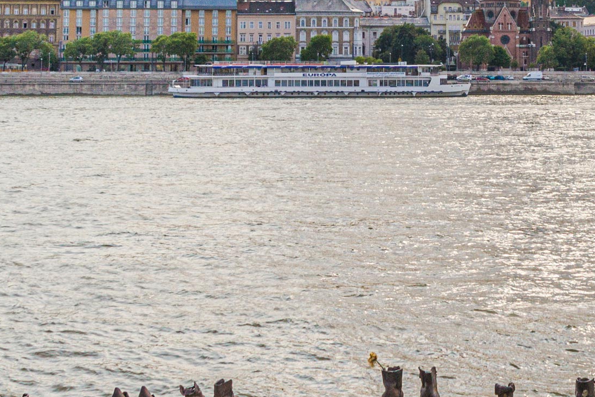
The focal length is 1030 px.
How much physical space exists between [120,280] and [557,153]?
74.4ft

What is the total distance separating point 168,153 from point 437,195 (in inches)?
494

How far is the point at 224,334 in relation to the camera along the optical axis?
933cm

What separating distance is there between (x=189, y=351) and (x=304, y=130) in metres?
34.0

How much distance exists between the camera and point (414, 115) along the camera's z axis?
5531 centimetres

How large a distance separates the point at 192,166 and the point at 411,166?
5.66 m

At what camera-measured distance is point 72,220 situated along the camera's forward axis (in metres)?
16.9

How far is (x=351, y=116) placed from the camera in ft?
177

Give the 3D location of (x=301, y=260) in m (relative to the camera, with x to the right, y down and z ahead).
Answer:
(0.04, 0.79, 13.12)

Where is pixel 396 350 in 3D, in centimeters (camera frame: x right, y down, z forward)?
(83, 128, 878)

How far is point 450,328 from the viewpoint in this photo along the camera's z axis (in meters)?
9.52

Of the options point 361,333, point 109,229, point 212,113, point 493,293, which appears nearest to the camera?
point 361,333

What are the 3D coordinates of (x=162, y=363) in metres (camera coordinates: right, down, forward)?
(-1.09, 1.34, 8.36)

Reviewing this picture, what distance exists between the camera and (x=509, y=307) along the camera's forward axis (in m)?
10.4

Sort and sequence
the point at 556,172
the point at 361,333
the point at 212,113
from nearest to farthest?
the point at 361,333, the point at 556,172, the point at 212,113

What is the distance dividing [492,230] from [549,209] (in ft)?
10.5

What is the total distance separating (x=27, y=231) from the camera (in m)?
15.6

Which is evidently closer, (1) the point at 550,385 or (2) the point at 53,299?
(1) the point at 550,385

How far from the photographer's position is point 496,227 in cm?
1610

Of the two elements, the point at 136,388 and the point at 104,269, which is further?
the point at 104,269

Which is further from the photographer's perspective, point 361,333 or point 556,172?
point 556,172

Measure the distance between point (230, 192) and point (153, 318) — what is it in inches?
441

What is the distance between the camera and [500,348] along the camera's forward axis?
347 inches
